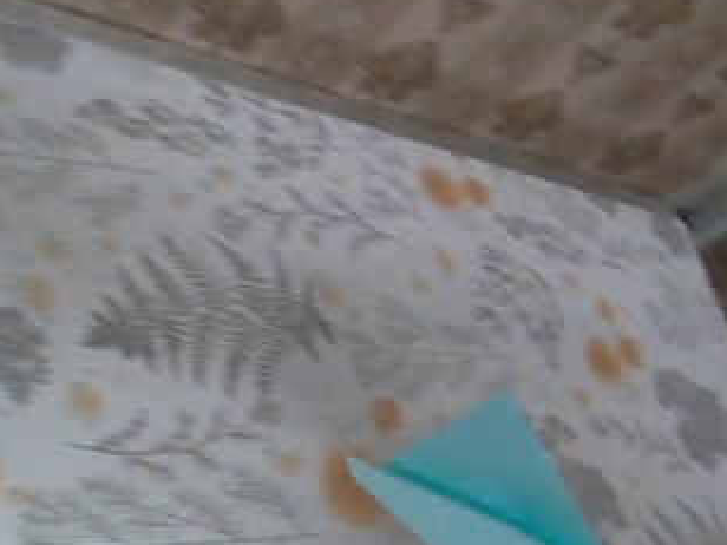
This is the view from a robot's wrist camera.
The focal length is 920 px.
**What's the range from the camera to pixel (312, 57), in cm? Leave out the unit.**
65.3

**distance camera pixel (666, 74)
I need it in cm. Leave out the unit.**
76.8

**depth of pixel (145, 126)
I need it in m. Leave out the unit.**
0.538

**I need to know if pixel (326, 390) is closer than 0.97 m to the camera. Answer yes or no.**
Yes

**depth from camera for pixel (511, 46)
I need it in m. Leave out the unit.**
0.693

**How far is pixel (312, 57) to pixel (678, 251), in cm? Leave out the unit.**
42.2

